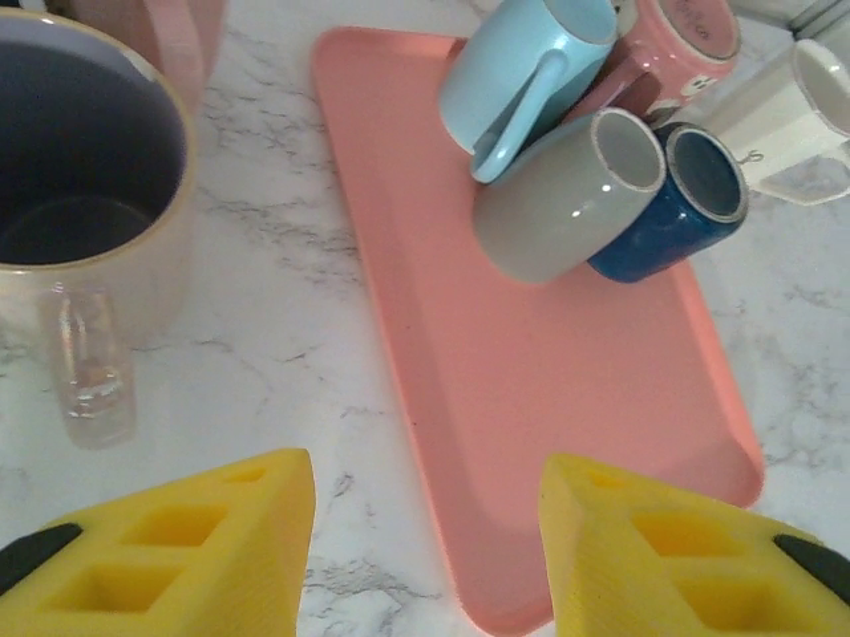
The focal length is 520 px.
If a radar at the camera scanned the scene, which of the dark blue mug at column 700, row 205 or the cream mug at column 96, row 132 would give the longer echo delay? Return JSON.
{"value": "the dark blue mug"}
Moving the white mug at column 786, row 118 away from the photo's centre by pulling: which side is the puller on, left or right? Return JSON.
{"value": "right"}
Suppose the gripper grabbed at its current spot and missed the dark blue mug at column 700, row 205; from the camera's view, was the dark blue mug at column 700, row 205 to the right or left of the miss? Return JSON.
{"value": "right"}
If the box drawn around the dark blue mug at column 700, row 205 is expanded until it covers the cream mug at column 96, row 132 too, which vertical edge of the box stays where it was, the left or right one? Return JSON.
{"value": "right"}
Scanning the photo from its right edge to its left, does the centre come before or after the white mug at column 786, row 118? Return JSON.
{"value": "after"}
